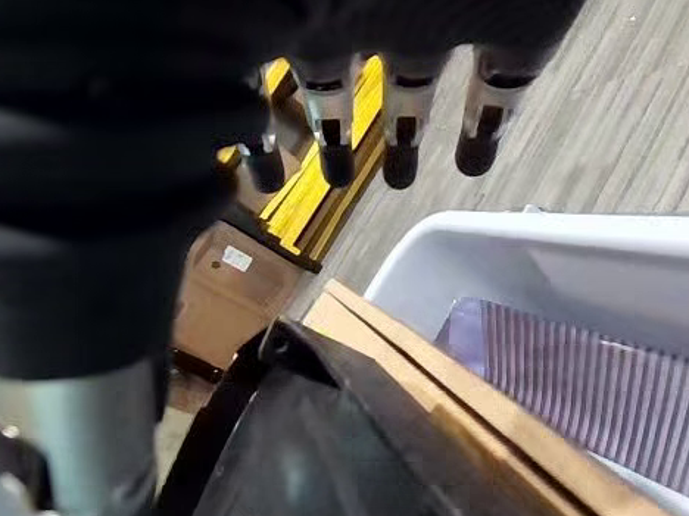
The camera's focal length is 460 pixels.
Question: Guess how far pixel x=309, y=504 is from the lens. (in cm)
Answer: About 11.4 centimetres.

Question: How much distance lies between pixel x=685, y=93 and pixel x=607, y=160, point to point in cm?
Answer: About 16.0 centimetres.

Question: What's the camera's distance to pixel x=607, y=160 in cm?
Answer: About 89.3 centimetres.

Question: Pixel x=685, y=93 and pixel x=39, y=41: which of them is farther from the lens?
Answer: Pixel x=685, y=93.

Question: Quick one: pixel x=567, y=125 or pixel x=395, y=510, which is farther out from the camera?
Answer: Pixel x=567, y=125.

Question: I'd like to know the distance between pixel x=539, y=507 and pixel x=395, y=510. (in cm)
Answer: About 4.0 centimetres.

Question: How far from pixel x=39, y=41 is pixel x=309, y=504 in cm?
Answer: About 10.9 centimetres.

